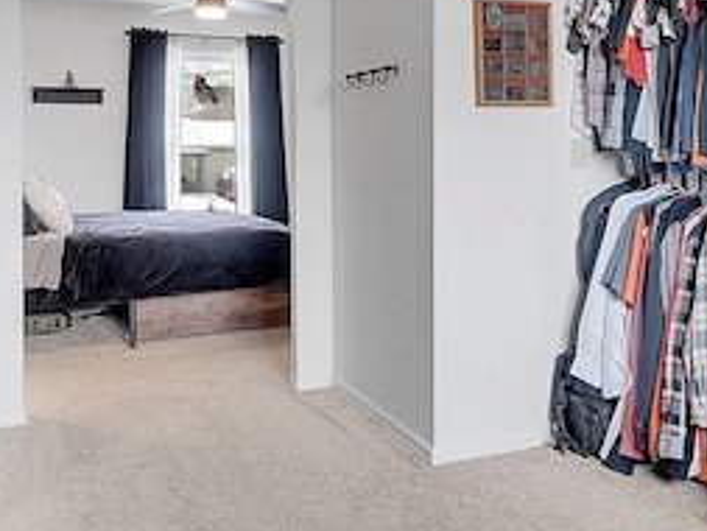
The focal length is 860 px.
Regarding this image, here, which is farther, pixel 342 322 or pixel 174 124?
pixel 174 124

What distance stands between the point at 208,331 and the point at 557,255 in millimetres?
2622

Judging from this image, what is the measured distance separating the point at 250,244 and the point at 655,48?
3.03 metres

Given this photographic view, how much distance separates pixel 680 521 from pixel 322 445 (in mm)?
1334

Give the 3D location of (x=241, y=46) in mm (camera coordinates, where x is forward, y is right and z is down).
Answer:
(8210, -1054, -2121)

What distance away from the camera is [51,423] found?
375 cm

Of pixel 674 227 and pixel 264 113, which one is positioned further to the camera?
pixel 264 113

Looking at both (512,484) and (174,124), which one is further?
(174,124)

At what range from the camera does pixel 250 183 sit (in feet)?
27.2

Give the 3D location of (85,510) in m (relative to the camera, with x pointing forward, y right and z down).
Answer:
(2.90, -0.81, 0.73)

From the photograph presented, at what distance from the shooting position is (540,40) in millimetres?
3106

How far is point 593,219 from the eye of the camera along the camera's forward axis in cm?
316

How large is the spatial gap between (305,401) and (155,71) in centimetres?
491

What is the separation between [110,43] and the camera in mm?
7893

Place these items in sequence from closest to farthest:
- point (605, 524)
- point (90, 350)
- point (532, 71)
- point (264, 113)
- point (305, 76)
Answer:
point (605, 524)
point (532, 71)
point (305, 76)
point (90, 350)
point (264, 113)

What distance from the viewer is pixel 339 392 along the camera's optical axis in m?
4.05

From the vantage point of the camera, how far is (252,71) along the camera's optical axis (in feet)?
26.7

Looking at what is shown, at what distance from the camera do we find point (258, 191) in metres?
8.20

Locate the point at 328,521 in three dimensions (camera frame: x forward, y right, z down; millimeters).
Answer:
(2738, -62, 749)

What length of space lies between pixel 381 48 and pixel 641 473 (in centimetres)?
186

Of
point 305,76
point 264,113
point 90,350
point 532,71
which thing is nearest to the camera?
point 532,71

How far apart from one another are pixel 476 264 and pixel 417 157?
45cm

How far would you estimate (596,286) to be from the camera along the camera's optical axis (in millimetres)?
3007
